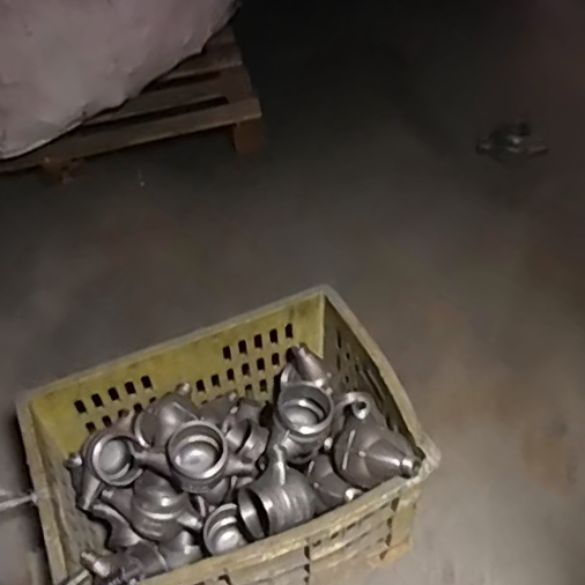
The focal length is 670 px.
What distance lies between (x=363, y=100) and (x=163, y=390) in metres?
1.511

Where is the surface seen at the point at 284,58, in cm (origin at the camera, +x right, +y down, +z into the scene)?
(-2.8, -71.4, 217.5)

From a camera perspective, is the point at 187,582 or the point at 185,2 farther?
the point at 185,2

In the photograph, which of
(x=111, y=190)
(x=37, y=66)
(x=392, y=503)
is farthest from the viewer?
(x=111, y=190)

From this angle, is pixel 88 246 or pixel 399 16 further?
pixel 399 16

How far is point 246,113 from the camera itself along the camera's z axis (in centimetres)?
166.5

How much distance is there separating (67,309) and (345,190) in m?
0.667

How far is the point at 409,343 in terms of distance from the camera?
1.264 m

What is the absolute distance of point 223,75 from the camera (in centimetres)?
170.6

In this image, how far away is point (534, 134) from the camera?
1636mm

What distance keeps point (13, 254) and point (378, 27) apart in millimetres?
1322

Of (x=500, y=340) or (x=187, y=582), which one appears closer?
(x=187, y=582)

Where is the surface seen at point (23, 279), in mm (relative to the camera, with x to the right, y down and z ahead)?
(-594, -29, 1459)

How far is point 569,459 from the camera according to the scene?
1145 mm

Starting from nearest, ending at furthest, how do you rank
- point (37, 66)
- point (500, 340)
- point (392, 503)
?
point (392, 503) → point (500, 340) → point (37, 66)

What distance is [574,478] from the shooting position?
112.9cm

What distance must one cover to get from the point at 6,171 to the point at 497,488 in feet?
4.189

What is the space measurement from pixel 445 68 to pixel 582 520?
1.546m

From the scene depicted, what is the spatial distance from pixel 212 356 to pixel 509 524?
0.569m

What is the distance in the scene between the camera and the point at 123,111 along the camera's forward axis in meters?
1.637

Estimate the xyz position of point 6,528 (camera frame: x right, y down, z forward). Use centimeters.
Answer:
(-49.1, 40.4, 108.3)

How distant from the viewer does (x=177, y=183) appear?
1612mm

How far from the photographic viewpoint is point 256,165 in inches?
63.42
